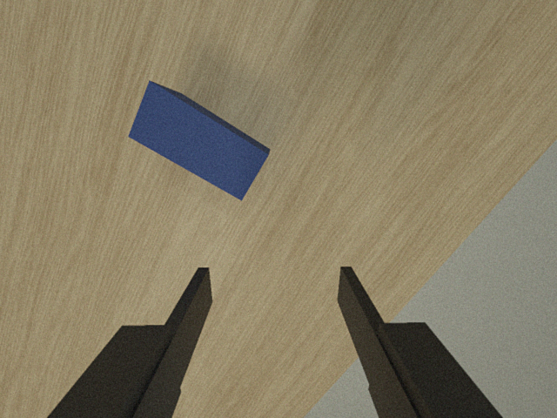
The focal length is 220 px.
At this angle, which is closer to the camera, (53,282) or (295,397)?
(53,282)

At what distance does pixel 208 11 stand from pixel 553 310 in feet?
6.49

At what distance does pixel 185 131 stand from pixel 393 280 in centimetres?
23.9

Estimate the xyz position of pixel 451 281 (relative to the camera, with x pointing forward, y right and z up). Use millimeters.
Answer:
(1133, 878, -370)

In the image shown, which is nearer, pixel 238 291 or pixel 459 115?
pixel 459 115

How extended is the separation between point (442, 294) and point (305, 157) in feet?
4.48

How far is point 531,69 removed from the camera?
0.17m

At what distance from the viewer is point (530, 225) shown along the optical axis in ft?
3.39

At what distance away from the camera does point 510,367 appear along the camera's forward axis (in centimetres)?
134.4

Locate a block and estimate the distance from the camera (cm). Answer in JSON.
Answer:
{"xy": [197, 140], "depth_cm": 14.1}

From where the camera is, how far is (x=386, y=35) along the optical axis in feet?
0.54

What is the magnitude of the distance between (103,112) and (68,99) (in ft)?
0.09

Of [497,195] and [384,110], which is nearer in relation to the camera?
[384,110]

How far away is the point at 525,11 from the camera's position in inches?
6.33

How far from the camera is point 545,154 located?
92.8 centimetres

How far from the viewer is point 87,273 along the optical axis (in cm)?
22.8

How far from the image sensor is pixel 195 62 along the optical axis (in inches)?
6.63

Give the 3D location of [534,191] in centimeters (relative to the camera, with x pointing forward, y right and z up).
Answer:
(98.0, 112.7, 7.8)
